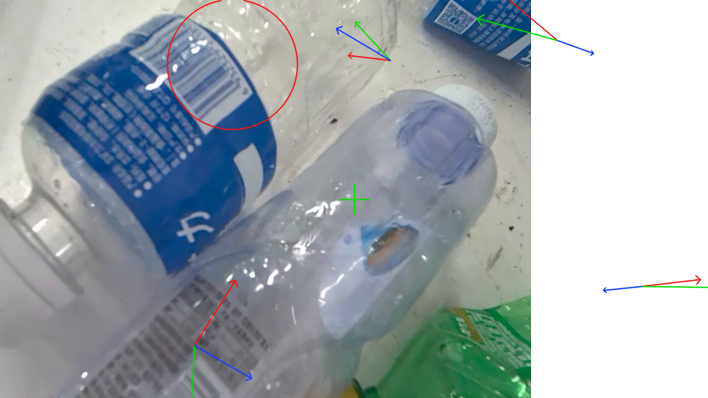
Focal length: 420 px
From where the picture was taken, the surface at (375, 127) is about 148 millimetres away.
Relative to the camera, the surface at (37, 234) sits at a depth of 105 millimetres.
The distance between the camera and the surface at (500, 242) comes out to 193 millimetres.
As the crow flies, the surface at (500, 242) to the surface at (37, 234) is 187 millimetres.
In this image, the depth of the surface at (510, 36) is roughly 207 millimetres.
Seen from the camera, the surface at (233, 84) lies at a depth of 113 millimetres.
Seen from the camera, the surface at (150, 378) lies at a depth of 92 millimetres.
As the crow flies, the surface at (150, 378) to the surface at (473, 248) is 154 millimetres.
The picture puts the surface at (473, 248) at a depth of 189 millimetres.
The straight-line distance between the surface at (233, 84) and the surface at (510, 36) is 165 millimetres.
